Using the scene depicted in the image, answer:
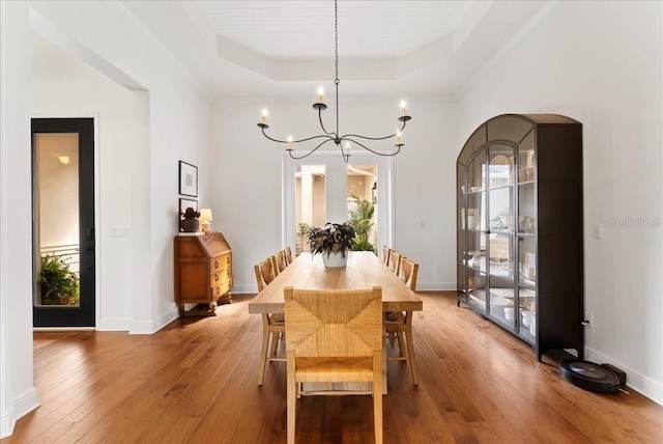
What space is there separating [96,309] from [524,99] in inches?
201

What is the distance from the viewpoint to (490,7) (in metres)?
3.09

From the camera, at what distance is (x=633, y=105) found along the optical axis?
223 cm

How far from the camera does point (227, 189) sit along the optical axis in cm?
521

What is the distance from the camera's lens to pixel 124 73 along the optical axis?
3037mm

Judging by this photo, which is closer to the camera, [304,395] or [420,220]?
[304,395]

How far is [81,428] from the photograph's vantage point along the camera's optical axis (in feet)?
6.08

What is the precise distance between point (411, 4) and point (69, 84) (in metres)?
3.73

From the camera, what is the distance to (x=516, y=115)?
9.58 ft

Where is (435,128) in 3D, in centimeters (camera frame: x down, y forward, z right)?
(-149, 523, 165)

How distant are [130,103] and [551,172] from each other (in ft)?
13.4

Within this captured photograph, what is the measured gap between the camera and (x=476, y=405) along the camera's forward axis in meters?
2.04

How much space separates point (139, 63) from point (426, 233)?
4.31 metres

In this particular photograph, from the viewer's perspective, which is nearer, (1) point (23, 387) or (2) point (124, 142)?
(1) point (23, 387)

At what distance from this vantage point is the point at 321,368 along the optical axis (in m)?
1.59

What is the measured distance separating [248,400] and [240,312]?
6.88 ft

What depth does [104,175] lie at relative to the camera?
3.56 meters

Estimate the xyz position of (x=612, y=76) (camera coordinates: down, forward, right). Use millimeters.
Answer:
(-1057, 2391, 2042)

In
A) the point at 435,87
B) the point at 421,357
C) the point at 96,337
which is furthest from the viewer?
the point at 435,87

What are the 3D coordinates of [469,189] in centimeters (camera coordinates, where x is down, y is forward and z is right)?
(-39, 398, 167)

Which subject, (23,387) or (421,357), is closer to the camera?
(23,387)

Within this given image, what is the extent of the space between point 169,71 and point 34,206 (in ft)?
6.73

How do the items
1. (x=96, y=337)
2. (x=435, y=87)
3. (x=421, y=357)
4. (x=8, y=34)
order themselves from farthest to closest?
(x=435, y=87)
(x=96, y=337)
(x=421, y=357)
(x=8, y=34)
